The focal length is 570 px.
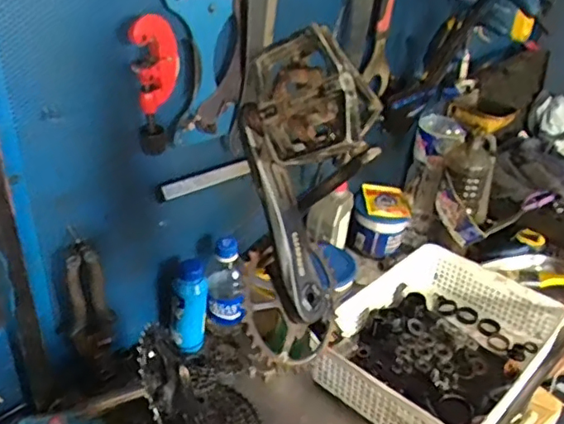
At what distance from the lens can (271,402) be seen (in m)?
0.800

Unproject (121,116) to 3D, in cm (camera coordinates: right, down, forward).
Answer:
(-17.9, -10.7, 63.6)

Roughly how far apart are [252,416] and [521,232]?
71.8 centimetres

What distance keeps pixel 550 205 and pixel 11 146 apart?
1.029m

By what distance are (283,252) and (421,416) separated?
0.302 m

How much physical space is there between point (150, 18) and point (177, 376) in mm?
390

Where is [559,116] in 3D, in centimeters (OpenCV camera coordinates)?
(68.0, -23.4, 139.1)

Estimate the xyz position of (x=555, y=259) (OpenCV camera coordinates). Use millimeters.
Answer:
(512, 89, 1062)

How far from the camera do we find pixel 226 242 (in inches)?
30.84

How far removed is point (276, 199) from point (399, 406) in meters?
0.337

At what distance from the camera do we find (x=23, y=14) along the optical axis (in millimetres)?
519

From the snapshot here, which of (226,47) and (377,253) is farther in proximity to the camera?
(377,253)

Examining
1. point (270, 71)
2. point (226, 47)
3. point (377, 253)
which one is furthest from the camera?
point (377, 253)

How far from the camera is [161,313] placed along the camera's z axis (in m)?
0.804

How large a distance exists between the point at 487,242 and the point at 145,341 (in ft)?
2.557

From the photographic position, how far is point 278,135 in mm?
492

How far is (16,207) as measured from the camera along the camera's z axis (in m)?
0.590

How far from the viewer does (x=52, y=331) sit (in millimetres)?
697

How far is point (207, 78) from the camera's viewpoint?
27.07 inches

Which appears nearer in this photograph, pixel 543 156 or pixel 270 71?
pixel 270 71

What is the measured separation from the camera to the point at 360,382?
0.729 meters

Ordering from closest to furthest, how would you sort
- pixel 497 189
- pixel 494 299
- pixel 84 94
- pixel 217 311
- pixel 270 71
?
pixel 270 71 < pixel 84 94 < pixel 217 311 < pixel 494 299 < pixel 497 189

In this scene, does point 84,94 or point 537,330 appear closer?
point 84,94
